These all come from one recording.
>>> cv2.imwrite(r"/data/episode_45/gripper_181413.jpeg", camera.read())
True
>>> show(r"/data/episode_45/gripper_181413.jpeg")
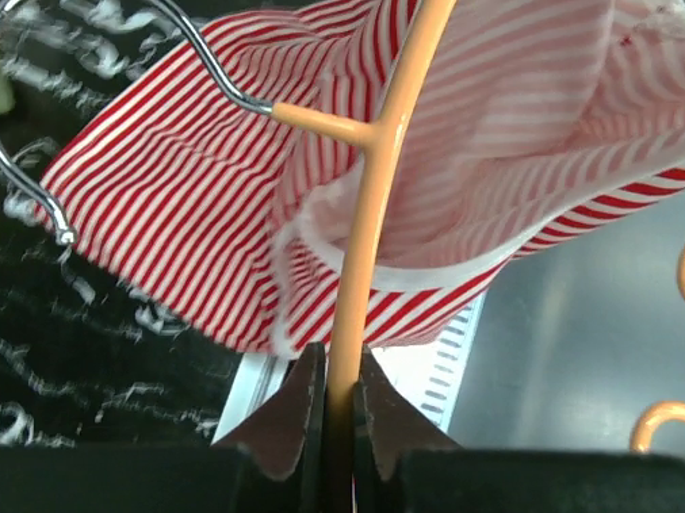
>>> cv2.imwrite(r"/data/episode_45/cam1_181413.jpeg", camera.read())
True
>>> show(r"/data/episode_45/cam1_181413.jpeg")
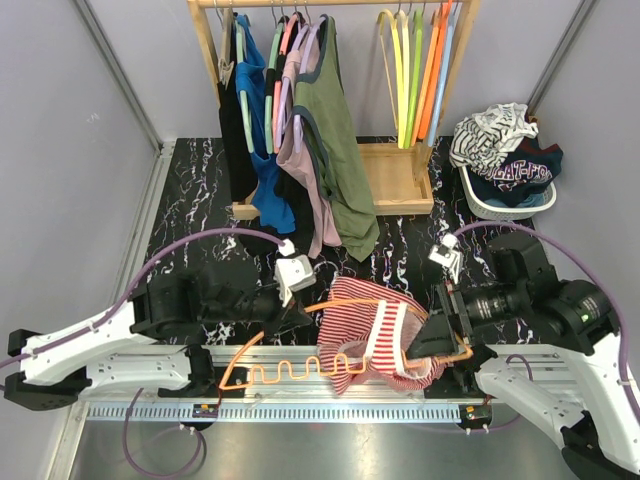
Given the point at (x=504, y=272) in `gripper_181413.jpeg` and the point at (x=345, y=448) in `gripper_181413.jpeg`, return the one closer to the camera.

the point at (x=345, y=448) in `gripper_181413.jpeg`

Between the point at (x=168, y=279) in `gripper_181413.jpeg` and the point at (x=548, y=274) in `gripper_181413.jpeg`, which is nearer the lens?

the point at (x=168, y=279) in `gripper_181413.jpeg`

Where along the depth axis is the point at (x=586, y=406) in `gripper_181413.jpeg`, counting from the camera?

approx. 0.440 m

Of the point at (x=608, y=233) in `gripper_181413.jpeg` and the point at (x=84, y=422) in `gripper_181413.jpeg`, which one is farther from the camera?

the point at (x=608, y=233) in `gripper_181413.jpeg`

